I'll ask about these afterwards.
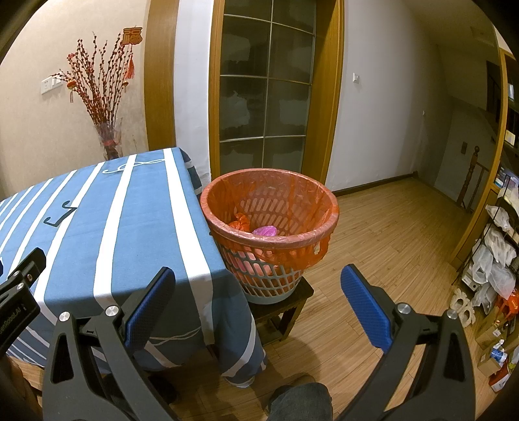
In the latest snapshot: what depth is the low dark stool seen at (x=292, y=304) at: 50.6 centimetres
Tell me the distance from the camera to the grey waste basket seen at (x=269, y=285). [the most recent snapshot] 39.9 centimetres
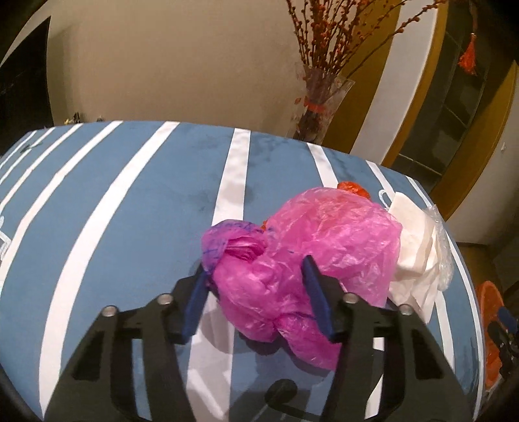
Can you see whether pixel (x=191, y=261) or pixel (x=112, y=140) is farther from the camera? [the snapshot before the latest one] pixel (x=112, y=140)
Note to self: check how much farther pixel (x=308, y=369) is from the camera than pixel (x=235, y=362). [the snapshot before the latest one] 33.2 centimetres
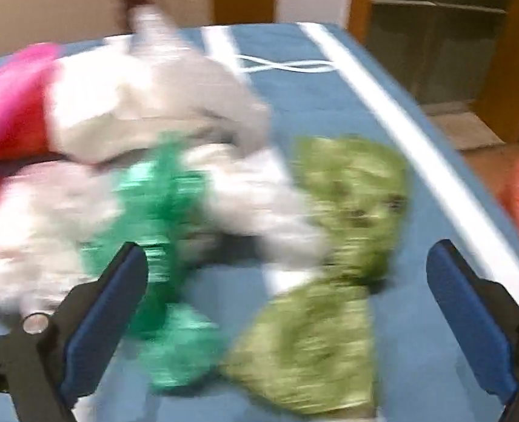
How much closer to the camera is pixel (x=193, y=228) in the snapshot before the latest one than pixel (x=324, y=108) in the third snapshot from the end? 125.6 centimetres
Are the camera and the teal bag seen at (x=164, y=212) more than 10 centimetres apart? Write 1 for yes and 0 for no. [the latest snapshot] 1
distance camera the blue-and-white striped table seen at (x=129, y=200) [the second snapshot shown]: 17.7 centimetres
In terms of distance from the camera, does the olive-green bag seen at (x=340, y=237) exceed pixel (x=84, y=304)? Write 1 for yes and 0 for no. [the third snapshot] 1
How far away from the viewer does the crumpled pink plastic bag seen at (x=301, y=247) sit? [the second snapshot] 10.3 centimetres
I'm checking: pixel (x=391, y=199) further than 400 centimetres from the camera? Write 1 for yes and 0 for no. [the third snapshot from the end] 0
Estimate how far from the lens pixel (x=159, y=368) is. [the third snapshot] 15.6 centimetres
